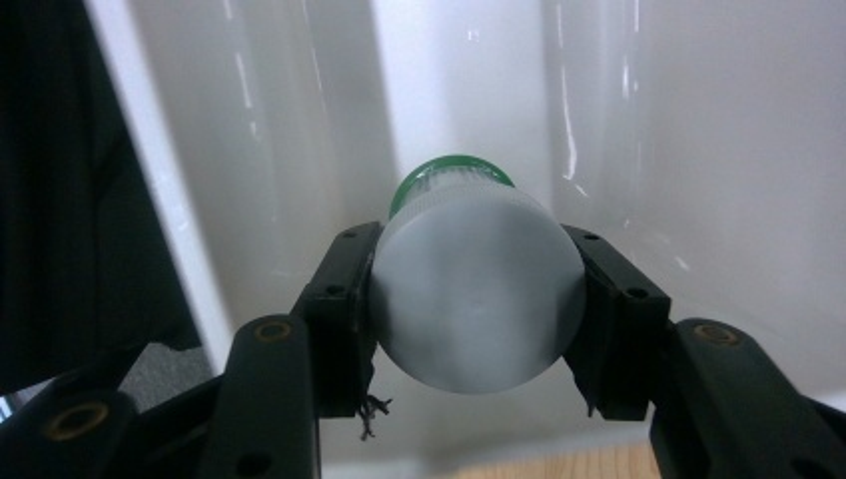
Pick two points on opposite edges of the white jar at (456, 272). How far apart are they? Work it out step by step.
True span ~ 4.2 cm
Endpoints: (377, 244), (582, 317)
Apparent span = sqrt((582 - 377)**2 + (317 - 244)**2) = 218 px
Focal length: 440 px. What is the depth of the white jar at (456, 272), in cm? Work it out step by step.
Depth = focal length * true span / apparent span = 440 * 4.2 / 218 = 8.5 cm
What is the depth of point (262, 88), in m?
0.200
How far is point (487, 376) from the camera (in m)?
0.087
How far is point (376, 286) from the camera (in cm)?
8.4
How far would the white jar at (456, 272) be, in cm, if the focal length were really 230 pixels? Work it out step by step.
Depth = focal length * true span / apparent span = 230 * 4.2 / 218 = 4.4 cm
